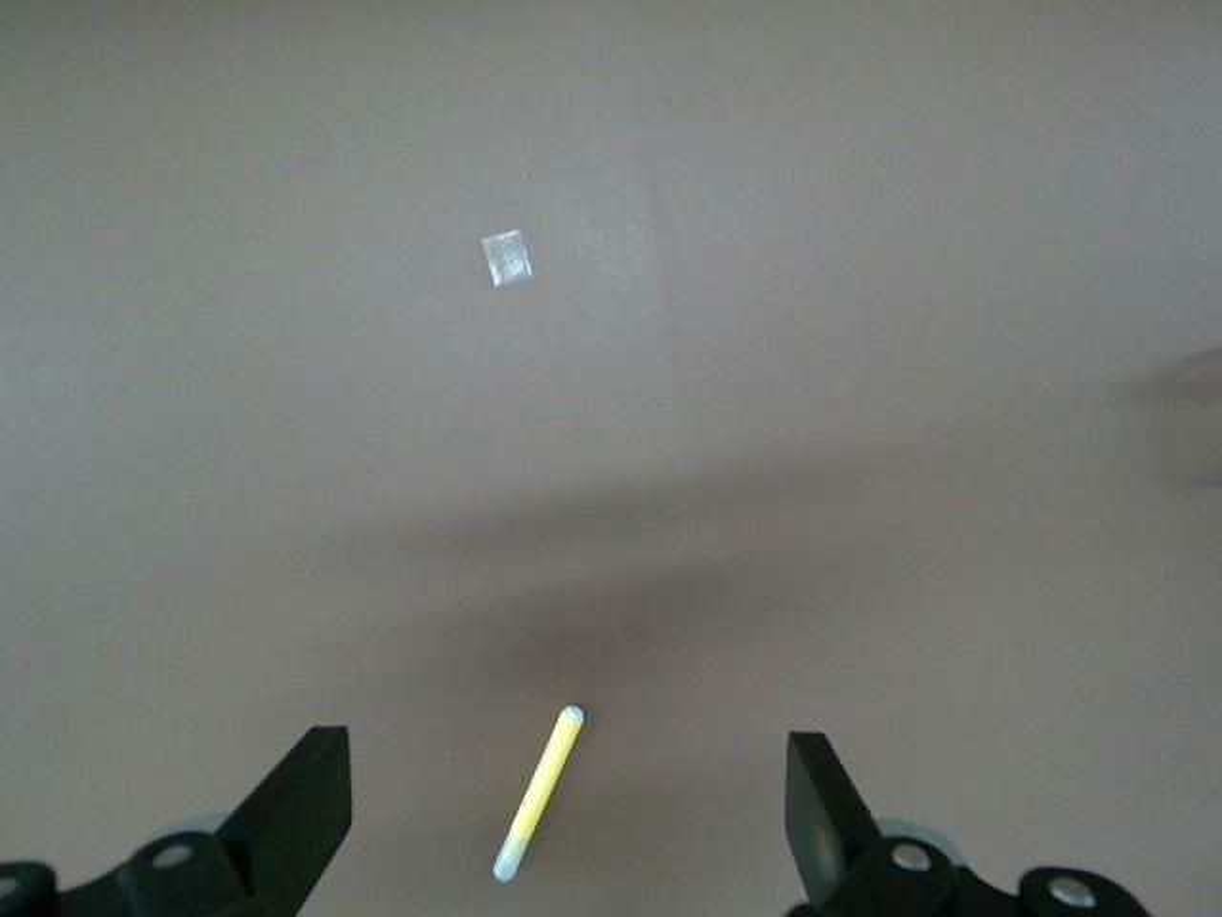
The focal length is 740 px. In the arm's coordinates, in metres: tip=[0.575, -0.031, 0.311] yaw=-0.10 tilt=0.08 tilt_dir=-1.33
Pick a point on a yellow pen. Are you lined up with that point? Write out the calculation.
Yellow pen: at (539, 795)
Going straight down, the gripper lands at: (587, 484)
Offset right in the picture ≈ -0.039 m
Offset up in the picture ≈ -0.210 m
Picture right, in the arm's axes = (cos(yaw), sin(yaw)) = (cos(-0.10), sin(-0.10)) = (0.995, -0.100)
Picture up, in the arm's axes = (-sin(yaw), cos(yaw)) = (0.100, 0.995)
Move = offset right × picture right + offset up × picture up = -0.039 × (0.995, -0.100) + (-0.210) × (0.100, 0.995) = (-0.060, -0.205) m
Target = tip + move = (0.575, -0.031) + (-0.060, -0.205) = (0.515, -0.236) m
Distance to move = √((-0.060)² + (-0.205)²) = 0.214 m
Lined up (within 0.02 m)? 0.214 ≥ 0.02, so no
